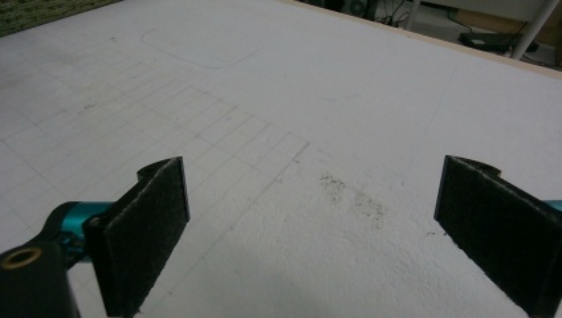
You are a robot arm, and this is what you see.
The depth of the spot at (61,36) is 35.4 centimetres.
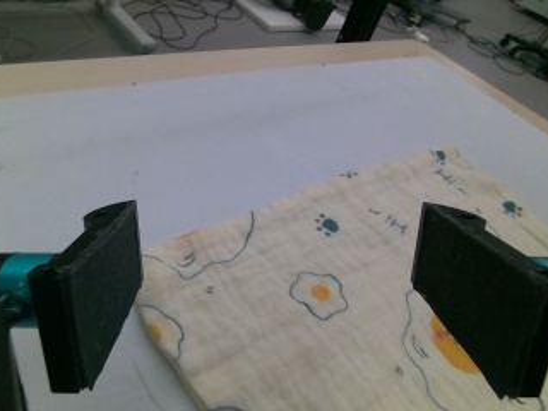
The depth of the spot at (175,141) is 24.3 centimetres.
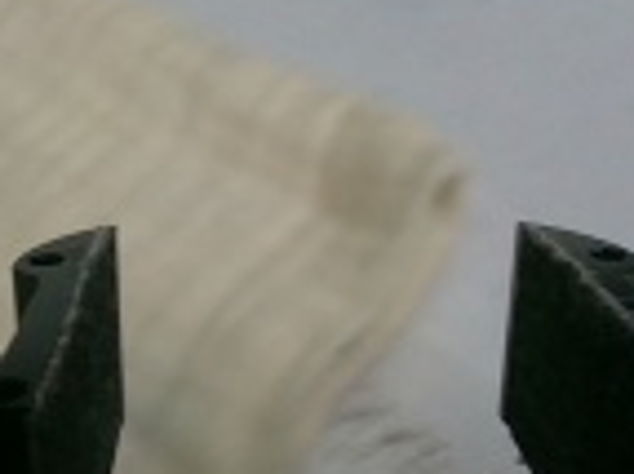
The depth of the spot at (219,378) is 14.6 centimetres.
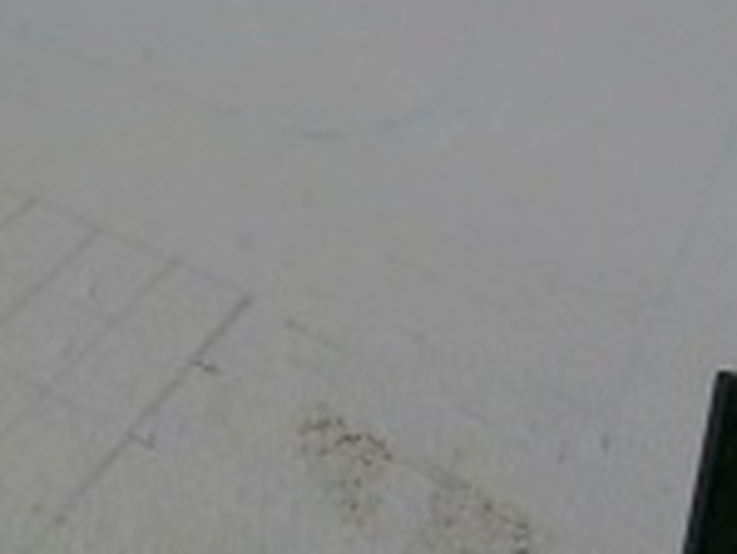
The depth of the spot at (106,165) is 26.1 centimetres.
